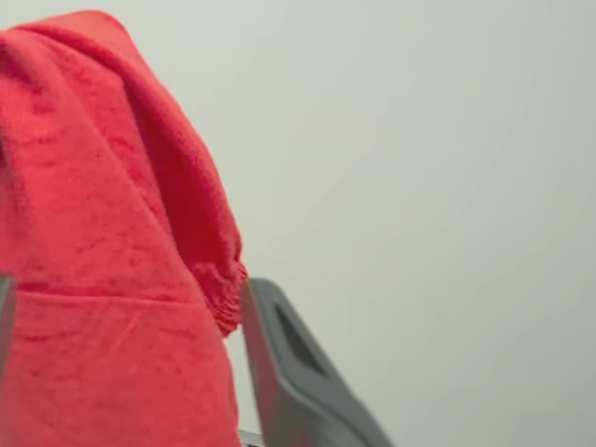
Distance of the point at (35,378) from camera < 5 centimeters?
No
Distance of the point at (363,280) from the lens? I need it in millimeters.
It's roughly 671 millimeters from the lens.
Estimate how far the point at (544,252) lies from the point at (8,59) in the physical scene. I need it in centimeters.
It comes to 59.6 centimeters.
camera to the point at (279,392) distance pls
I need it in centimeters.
It's 8.3 centimeters away.
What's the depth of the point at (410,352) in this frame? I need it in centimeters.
About 68.9 centimeters.
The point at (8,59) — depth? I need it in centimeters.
About 11.6 centimeters.
